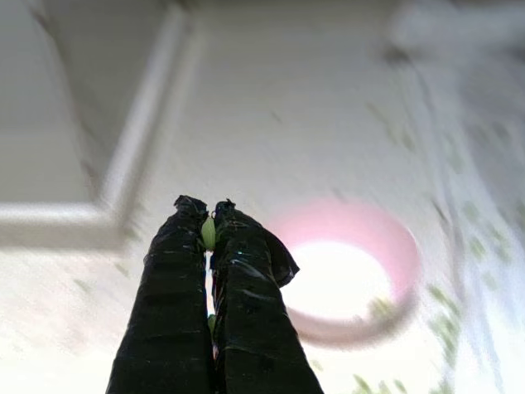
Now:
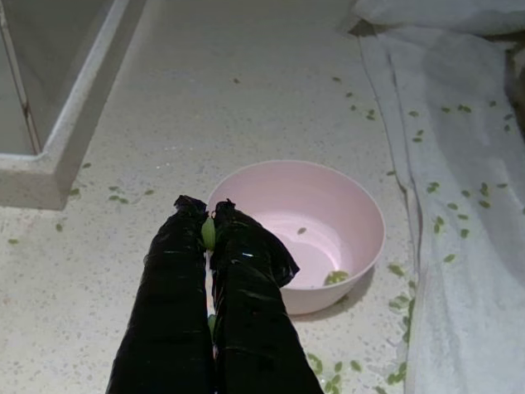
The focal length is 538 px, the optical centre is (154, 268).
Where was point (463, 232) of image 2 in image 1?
[500, 251]
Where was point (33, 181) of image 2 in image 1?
[95, 227]
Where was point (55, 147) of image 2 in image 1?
[111, 193]
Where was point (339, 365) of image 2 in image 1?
[383, 385]
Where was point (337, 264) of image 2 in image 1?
[380, 291]
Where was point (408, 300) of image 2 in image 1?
[450, 323]
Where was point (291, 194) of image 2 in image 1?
[332, 227]
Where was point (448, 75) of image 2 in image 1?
[483, 98]
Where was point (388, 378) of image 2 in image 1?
out of view
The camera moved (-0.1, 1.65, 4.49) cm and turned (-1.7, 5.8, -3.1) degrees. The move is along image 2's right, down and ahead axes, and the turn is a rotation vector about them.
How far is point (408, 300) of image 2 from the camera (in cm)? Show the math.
Match in image 1: (450, 323)
Lens distortion: small
With the camera's turn undone = (450, 323) rotated by (1.7, -5.8, 3.1) degrees = (379, 318)
Shift in x = 379 - 408 = -29 px
Pixels from centre = 379 - 154 = 225 px
Depth = (focal length × move right - pixels from centre × move ahead) / shift = (538 × (-0.1) - 225 × 4.49) / (-29) = (-53.8 - 1010.25) / (-29) = -1064.05 / (-29) = 36.7 cm
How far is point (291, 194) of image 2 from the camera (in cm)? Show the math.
Match in image 1: (332, 227)
Lens distortion: small
With the camera's turn undone = (332, 227) rotated by (1.7, -5.8, 3.1) degrees = (276, 220)
Shift in y = 220 - 194 = 26 px
Pixels from centre = 220 - 268 = -48 px
Depth = (focal length × move down - pixels from centre × move ahead) / shift = (538 × 1.65 - (-48) × 4.49) / 26 = (887.7 - (-215.52)) / 26 = 1103.22 / 26 = 42.4 cm
